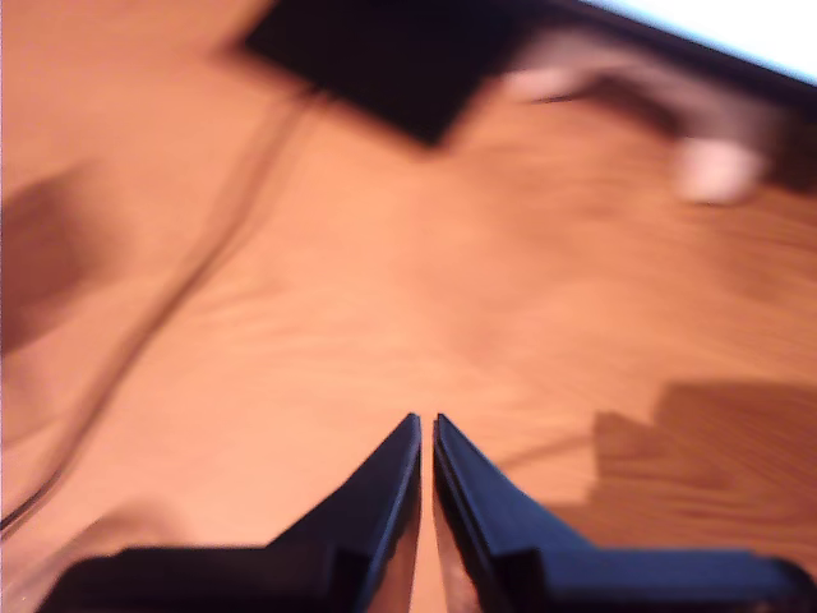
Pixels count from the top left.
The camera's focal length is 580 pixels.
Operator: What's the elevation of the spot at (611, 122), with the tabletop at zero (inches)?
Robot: 0.0
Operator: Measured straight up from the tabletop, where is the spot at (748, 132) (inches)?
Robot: 1.3
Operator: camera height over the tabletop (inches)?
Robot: 13.1
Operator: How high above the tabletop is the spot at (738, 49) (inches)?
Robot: 5.0
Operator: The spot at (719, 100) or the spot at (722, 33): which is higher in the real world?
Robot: spot at (722, 33)
